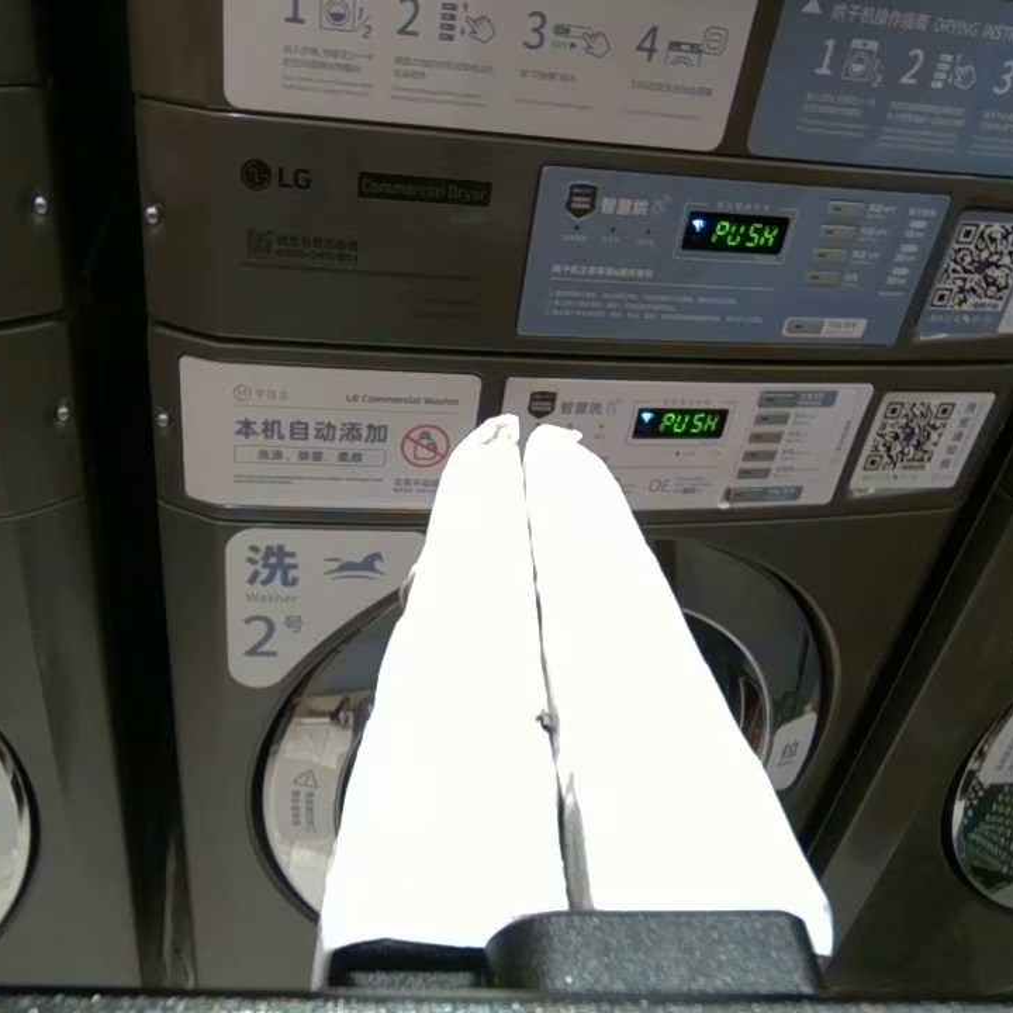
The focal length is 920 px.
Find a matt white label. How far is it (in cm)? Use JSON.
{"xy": [614, 72], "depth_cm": 50.6}
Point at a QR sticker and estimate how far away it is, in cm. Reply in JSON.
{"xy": [926, 424], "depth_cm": 70.2}
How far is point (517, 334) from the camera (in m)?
0.586
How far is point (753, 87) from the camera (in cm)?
52.5
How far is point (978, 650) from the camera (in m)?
0.856
